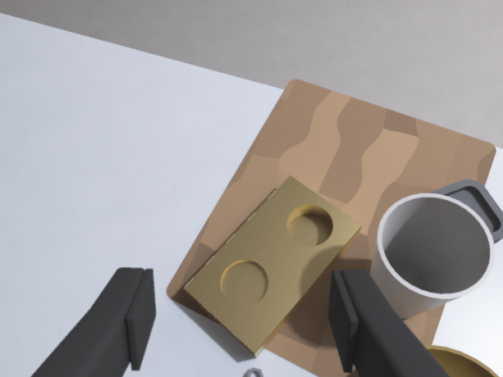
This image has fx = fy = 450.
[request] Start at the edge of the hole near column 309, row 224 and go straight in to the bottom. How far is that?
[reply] ~21 millimeters
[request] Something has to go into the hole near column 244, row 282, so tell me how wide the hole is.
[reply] ~42 millimeters
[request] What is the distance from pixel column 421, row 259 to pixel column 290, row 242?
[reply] ~114 millimeters
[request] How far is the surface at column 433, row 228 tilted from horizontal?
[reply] ~84 deg
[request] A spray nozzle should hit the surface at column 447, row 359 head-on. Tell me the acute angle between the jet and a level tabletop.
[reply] ~29 deg
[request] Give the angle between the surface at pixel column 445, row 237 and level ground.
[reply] ~84 deg
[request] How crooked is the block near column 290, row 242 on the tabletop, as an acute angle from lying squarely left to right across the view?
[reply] ~49 deg
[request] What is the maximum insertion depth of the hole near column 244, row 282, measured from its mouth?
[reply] ~5 millimeters
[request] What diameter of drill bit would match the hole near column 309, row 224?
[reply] ~42 millimeters
